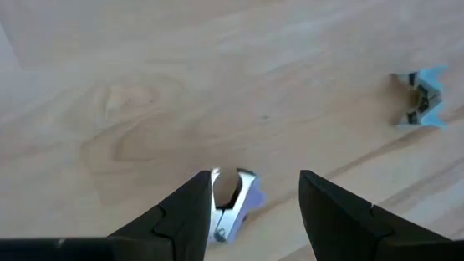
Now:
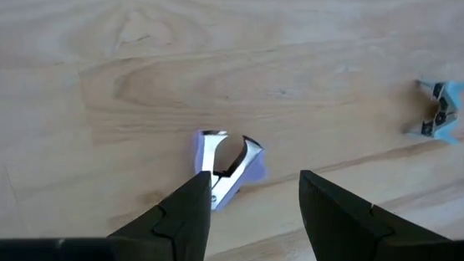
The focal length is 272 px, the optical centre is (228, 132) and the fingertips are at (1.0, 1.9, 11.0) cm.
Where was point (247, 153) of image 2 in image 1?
[243, 184]
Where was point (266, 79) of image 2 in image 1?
[247, 109]
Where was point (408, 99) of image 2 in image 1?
[388, 93]
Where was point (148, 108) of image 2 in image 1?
[145, 162]
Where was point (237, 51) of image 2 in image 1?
[213, 92]
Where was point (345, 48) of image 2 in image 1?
[314, 63]
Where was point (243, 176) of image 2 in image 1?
[244, 205]
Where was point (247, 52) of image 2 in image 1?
[222, 91]
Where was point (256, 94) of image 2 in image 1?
[240, 125]
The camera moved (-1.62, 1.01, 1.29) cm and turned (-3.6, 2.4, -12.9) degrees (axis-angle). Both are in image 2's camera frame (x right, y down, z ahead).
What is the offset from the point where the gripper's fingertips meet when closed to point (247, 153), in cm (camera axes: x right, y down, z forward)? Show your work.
Match in image 1: (243, 184)
Lens distortion: small
With the camera's turn undone = (243, 184) rotated by (3.6, -2.4, 12.9) degrees = (222, 167)
Shift in x = 222 - 247 = -25 px
Pixels from centre = 222 - 228 = -6 px
Depth = (focal length * move right - pixels from centre * move ahead) / shift = (272 * (-1.62) - (-6) * 1.29) / (-25) = (-440.64 - (-7.74)) / (-25) = -432.9 / (-25) = 17.3 cm
Right of the camera = (x - centre x) * depth / focal length = (247 - 228) * 17.3 / 272 = 1.2 cm
Down from the camera = (y - centre y) * depth / focal length = (153 - 132) * 17.3 / 272 = 1.3 cm
From the fingertips = (right, down, depth) - fingertips = (1.2, 1.3, 17.3) - (1.0, 1.9, 11.0) = (0.2, -0.6, 6.3) cm
Between the fingers? no
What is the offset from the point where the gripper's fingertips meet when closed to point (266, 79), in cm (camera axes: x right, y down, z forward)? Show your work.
Match in image 1: (247, 109)
Lens distortion: small
With the camera's turn undone = (247, 109) rotated by (3.6, -2.4, 12.9) degrees = (242, 95)
Shift in x = 242 - 266 = -24 px
Pixels from centre = 242 - 228 = 14 px
Depth = (focal length * move right - pixels from centre * move ahead) / shift = (272 * (-1.62) - 14 * 1.29) / (-24) = (-440.64 - 18.06) / (-24) = -458.7 / (-24) = 19.1 cm
Right of the camera = (x - centre x) * depth / focal length = (266 - 228) * 19.1 / 272 = 2.7 cm
Down from the camera = (y - centre y) * depth / focal length = (79 - 132) * 19.1 / 272 = -3.7 cm
From the fingertips = (right, down, depth) - fingertips = (2.7, -3.7, 19.1) - (1.0, 1.9, 11.0) = (1.7, -5.6, 8.1) cm
Between the fingers? no
